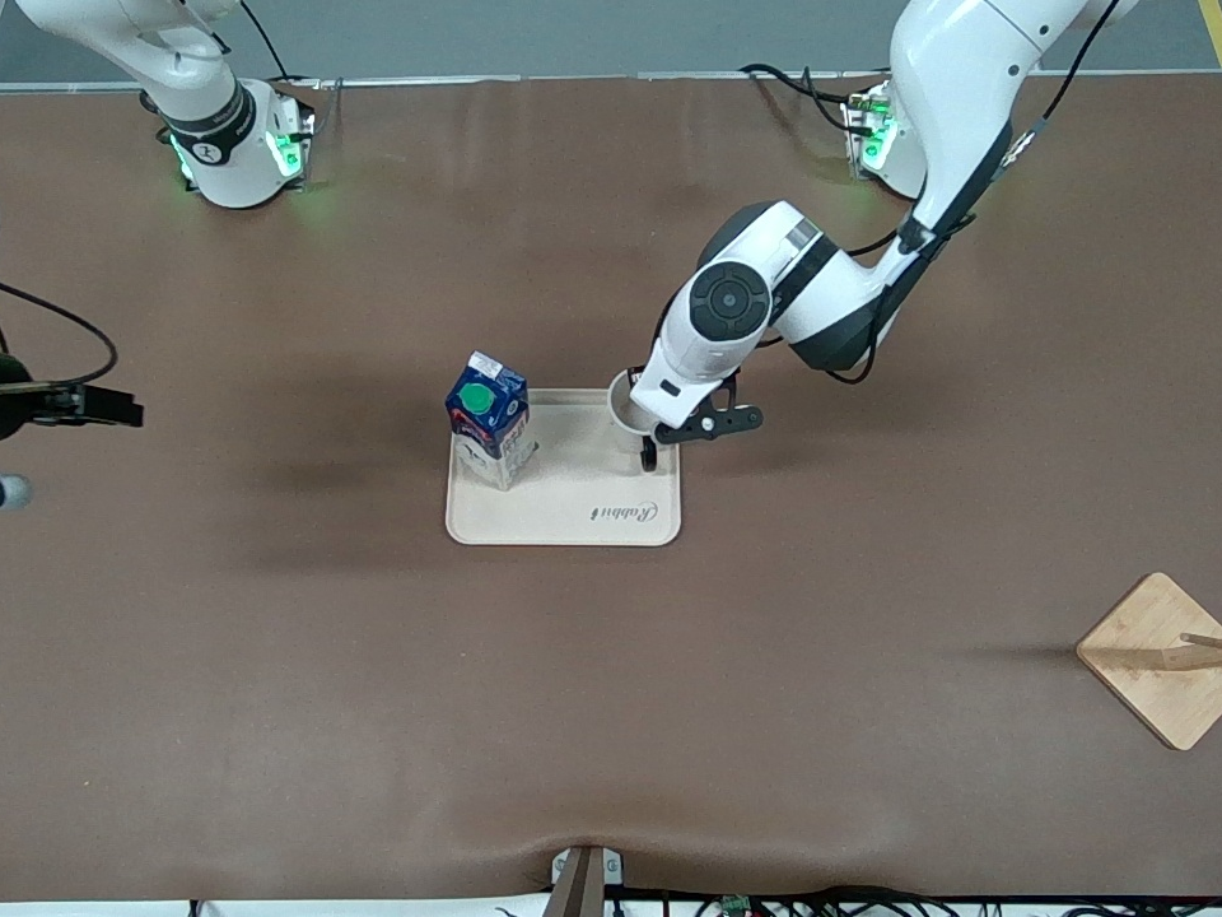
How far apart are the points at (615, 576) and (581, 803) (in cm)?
27.2
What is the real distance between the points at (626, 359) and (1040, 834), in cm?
76.7
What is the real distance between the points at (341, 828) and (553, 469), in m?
0.503
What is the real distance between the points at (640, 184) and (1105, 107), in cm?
75.0
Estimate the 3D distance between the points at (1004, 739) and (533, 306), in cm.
82.3
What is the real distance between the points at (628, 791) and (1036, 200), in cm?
104.1
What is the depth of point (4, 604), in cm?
107.9
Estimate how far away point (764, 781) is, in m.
0.985
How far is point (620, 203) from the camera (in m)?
1.268
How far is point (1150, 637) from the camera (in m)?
1.027
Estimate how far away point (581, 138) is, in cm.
130.7
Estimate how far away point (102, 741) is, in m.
1.017
